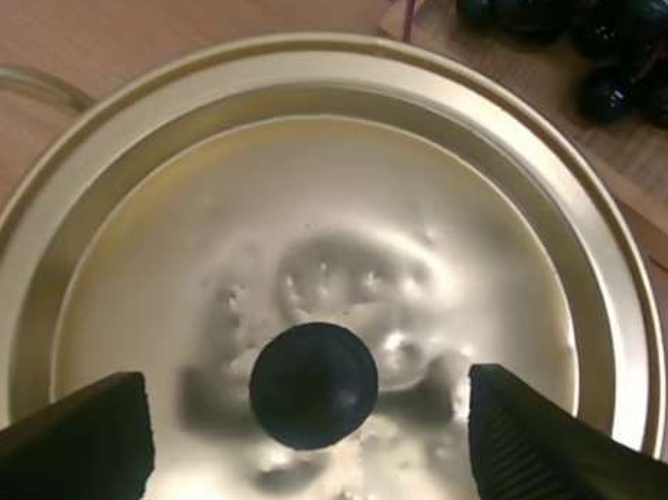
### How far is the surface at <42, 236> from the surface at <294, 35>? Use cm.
7.7 cm

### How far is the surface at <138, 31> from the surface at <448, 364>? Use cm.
18.0 cm

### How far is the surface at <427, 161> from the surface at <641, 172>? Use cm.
11.0 cm

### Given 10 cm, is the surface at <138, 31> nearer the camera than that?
no

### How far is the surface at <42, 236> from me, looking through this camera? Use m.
0.138 m

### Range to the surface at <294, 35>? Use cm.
14.0 cm

